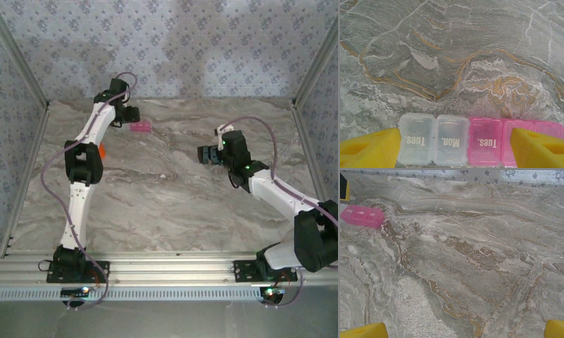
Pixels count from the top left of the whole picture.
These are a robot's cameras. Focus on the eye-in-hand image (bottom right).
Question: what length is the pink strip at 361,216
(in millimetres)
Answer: 91 millimetres

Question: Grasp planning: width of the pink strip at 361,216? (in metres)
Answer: 0.044 metres

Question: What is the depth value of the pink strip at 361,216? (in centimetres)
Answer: 33.9 centimetres

